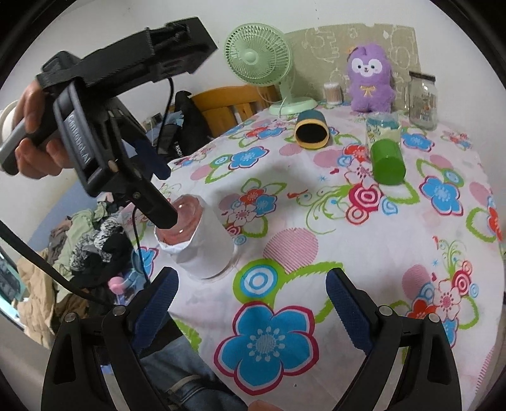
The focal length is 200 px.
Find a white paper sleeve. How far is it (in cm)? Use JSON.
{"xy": [206, 243], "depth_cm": 18.2}
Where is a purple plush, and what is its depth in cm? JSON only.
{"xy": [370, 79], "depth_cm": 34.7}
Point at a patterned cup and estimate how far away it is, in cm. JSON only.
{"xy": [381, 128], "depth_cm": 21.9}
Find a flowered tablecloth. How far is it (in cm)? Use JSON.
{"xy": [316, 221], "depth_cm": 22.3}
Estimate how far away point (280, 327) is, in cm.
15.1
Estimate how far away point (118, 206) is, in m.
1.04
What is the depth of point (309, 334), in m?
0.14
